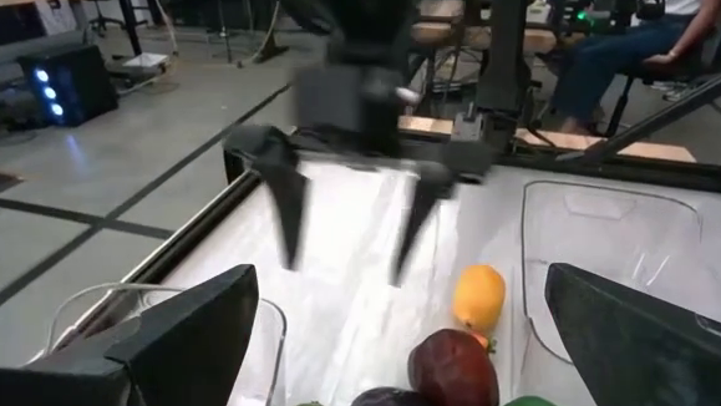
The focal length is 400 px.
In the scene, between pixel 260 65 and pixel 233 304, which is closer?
pixel 233 304

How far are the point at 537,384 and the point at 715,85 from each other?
0.52m

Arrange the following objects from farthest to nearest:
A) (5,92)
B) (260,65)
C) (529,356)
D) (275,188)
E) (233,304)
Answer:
(260,65) > (5,92) > (529,356) > (275,188) > (233,304)

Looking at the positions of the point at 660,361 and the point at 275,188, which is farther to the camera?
the point at 275,188

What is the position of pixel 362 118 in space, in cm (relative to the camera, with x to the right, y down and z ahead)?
(0.1, -4.5, 21.9)

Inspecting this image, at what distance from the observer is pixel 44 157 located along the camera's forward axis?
94.33 inches

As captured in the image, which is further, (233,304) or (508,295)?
(508,295)

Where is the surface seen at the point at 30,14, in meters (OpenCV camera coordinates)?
(-2.170, -1.240, 2.690)

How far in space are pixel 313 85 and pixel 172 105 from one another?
10.714ft

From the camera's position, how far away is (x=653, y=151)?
0.74 metres

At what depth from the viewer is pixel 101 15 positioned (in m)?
3.78

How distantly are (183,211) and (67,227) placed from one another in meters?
0.50

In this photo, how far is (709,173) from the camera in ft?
2.16

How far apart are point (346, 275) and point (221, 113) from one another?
9.113ft

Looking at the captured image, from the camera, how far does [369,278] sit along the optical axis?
18.50 inches

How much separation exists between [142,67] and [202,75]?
19.40 inches

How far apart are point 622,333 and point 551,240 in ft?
1.62

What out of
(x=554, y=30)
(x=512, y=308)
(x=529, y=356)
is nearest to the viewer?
(x=529, y=356)

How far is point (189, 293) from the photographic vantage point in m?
0.09

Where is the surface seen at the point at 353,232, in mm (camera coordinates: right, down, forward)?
(-10, 40, 544)

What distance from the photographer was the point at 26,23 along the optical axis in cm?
266.8

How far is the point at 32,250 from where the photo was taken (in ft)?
5.55

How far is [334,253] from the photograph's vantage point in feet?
1.67
